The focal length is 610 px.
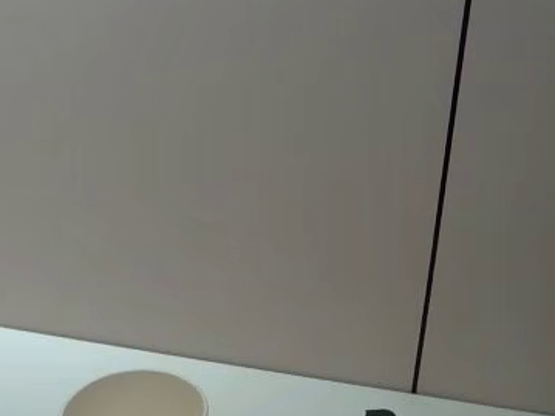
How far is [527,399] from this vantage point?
509mm

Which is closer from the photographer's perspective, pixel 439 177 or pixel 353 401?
pixel 439 177

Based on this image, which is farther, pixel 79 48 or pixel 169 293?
pixel 169 293

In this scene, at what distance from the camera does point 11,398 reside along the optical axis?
0.514 m

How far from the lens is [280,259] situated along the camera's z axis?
524 mm

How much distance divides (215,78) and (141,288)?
0.214m

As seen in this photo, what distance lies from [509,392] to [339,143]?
0.251 metres

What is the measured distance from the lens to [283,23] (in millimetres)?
460

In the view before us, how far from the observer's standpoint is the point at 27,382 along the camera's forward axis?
0.535 metres

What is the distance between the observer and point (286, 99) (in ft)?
1.570

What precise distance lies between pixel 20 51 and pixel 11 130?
0.243 ft

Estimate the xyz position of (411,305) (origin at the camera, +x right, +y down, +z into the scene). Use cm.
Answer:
(11.0, 8.1, 50.7)

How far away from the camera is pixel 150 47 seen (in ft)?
1.612

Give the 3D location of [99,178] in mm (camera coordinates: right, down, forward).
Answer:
(-161, -27, 544)

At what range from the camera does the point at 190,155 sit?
1.686ft

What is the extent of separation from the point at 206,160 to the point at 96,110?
0.351 feet

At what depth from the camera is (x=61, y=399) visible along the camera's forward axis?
51.3cm

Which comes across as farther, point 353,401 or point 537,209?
point 353,401

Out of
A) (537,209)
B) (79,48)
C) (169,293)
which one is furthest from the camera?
(169,293)

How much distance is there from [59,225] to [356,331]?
0.296m

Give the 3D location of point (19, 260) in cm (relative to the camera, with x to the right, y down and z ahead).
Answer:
(-26.3, 5.3, 59.9)

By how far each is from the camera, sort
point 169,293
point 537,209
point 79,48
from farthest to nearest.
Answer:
point 169,293 > point 79,48 > point 537,209

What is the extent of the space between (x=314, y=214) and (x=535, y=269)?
172 mm
